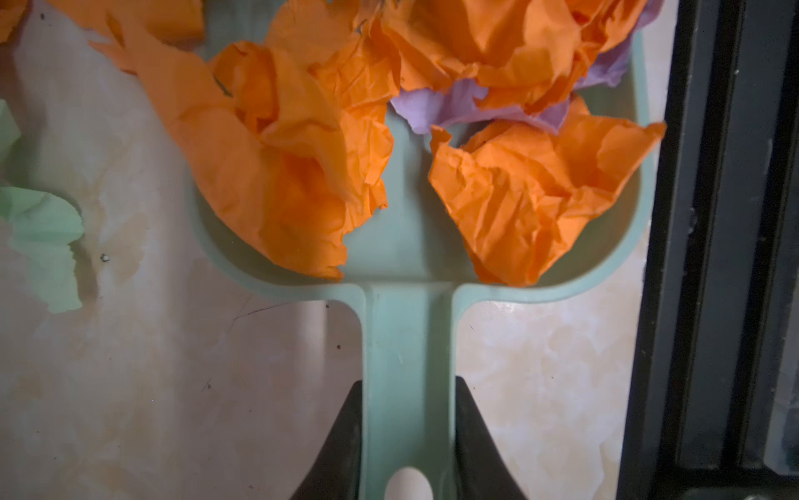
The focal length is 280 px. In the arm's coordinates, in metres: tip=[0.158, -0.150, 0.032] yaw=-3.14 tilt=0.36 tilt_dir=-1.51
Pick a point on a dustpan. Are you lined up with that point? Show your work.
Dustpan: at (406, 330)
Going straight down, the gripper lands at: (400, 401)
Error right in the picture ≈ 0.002 m
Error up in the picture ≈ 0.028 m
Picture right, in the arm's axes = (cos(yaw), sin(yaw)) = (cos(-3.14), sin(-3.14)) = (-1.000, -0.002)
Picture up, in the arm's axes = (-sin(yaw), cos(yaw)) = (0.002, -1.000)
Move = error right × picture right + error up × picture up = 0.002 × (-1.000, -0.002) + 0.028 × (0.002, -1.000) = (-0.002, -0.028) m
New position = tip + move = (0.158, -0.150) + (-0.002, -0.028) = (0.156, -0.178) m
Length of the move = √((-0.002)² + (-0.028)²) = 0.028 m
Lined up (within 0.02 m)? 0.028 ≥ 0.02, so no
